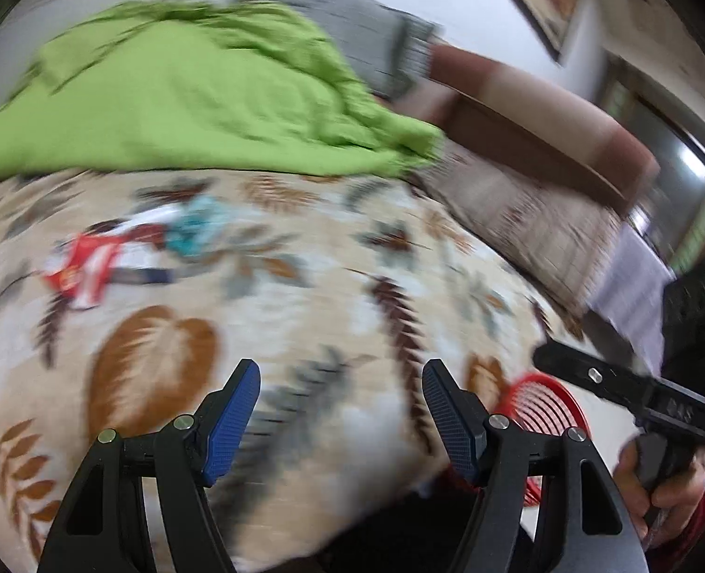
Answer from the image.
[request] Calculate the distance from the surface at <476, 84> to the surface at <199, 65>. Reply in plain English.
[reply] That's roughly 86.2 centimetres.
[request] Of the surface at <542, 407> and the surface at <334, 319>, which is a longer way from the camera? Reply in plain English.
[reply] My answer is the surface at <542, 407>.
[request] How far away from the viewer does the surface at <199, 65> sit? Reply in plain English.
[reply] Roughly 43.2 centimetres from the viewpoint.
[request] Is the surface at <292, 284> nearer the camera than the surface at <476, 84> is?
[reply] yes
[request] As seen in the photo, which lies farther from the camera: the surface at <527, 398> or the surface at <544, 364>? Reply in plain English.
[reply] The surface at <527, 398> is the more distant one.
